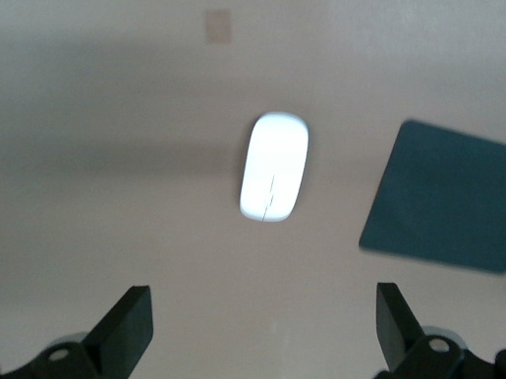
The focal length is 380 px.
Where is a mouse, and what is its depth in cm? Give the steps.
Pixel: (274, 166)
Opposite edges: (263, 221), (285, 113)
Size in pixels = sqrt((285 - 263)^2 + (221 - 113)^2) = 110 px
Actual size ≈ 12.1 cm
Distance = focal length * actual size / size in pixels = 380 * 12.1 / 110 = 41.8 cm
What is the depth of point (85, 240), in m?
0.401
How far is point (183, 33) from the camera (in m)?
0.350
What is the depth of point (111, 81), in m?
0.355
